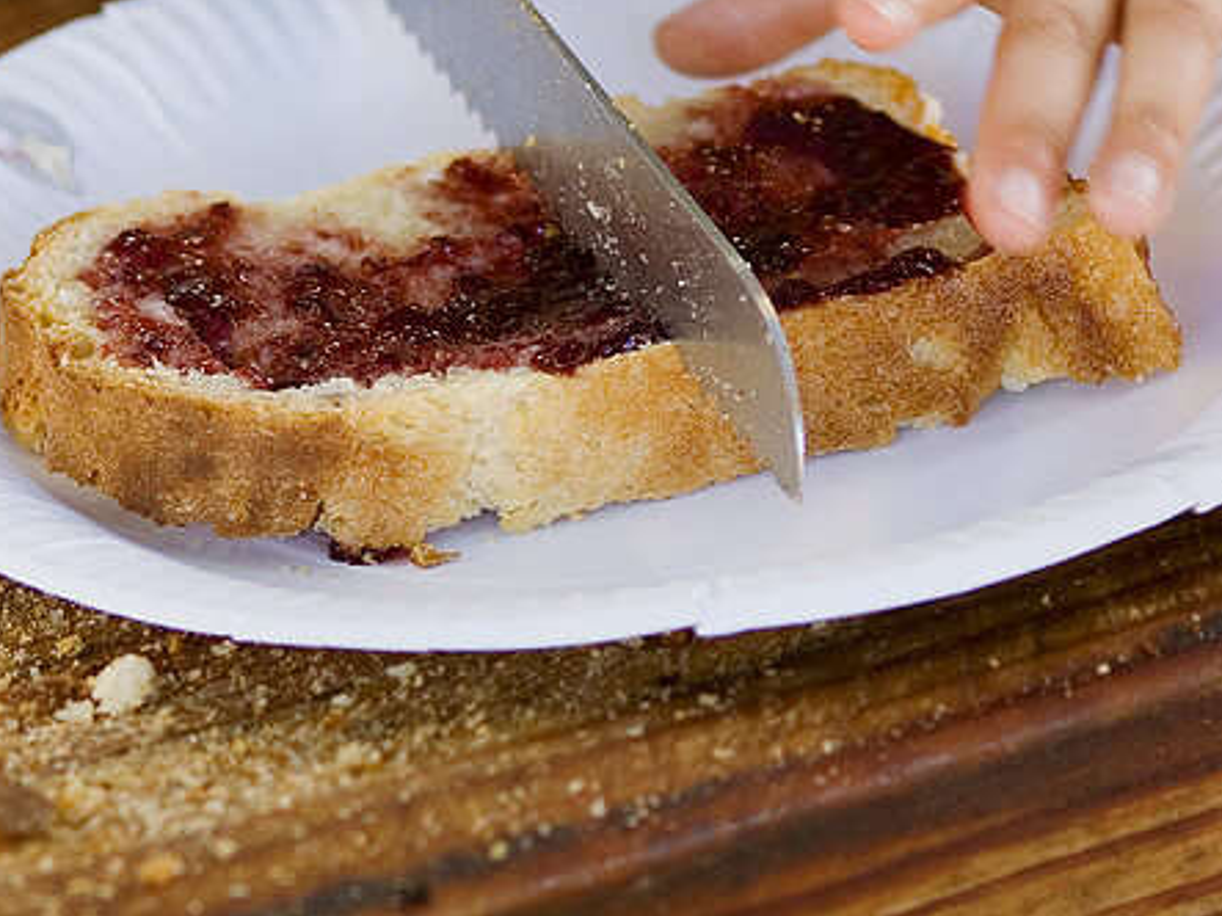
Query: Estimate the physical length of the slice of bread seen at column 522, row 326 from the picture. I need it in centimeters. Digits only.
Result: 15.6
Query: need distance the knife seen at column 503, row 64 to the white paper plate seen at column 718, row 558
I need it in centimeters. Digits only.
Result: 10.1
